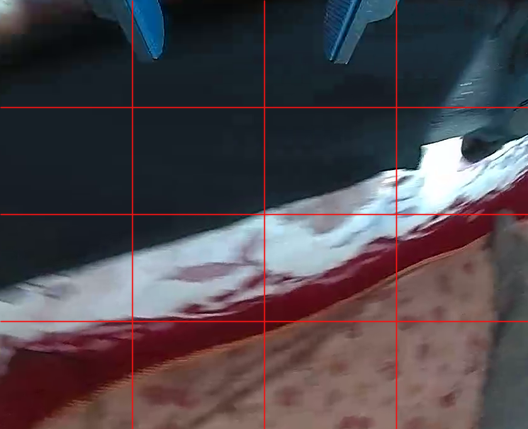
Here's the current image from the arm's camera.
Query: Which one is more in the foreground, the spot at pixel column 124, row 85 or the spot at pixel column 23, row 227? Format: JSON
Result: {"answer": "spot at pixel column 124, row 85"}
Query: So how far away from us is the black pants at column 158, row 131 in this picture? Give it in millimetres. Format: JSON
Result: {"answer_mm": 151}
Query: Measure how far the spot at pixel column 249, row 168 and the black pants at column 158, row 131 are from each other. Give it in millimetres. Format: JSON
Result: {"answer_mm": 52}
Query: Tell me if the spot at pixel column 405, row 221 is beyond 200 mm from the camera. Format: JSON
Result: {"answer": true}
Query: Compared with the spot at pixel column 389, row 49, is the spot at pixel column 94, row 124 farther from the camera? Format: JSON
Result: {"answer": false}
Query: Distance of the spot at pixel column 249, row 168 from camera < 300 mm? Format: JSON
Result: {"answer": true}
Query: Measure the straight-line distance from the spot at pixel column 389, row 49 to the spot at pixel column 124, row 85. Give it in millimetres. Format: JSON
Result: {"answer_mm": 131}
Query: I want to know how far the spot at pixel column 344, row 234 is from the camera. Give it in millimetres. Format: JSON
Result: {"answer_mm": 316}
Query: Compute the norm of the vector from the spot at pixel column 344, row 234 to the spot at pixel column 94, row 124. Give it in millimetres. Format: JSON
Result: {"answer_mm": 228}
